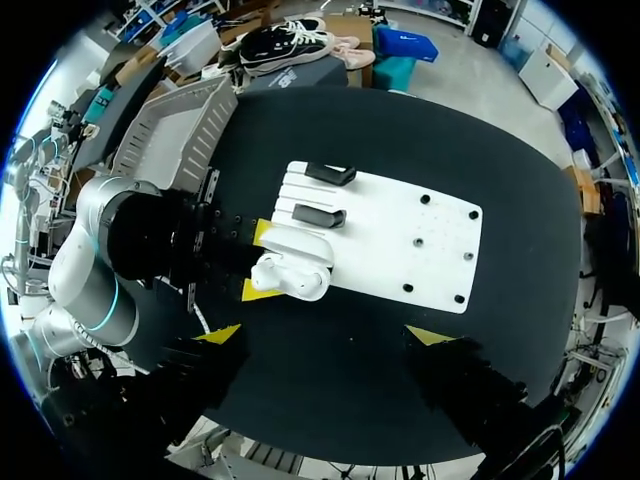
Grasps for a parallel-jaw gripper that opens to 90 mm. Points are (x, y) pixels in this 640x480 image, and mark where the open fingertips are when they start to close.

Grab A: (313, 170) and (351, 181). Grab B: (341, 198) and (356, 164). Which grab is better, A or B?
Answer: B

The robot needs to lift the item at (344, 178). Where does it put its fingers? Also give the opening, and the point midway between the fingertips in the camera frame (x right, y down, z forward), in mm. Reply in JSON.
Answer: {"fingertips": [[327, 192], [335, 164]], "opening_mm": 44, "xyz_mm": [10, -99, 273]}

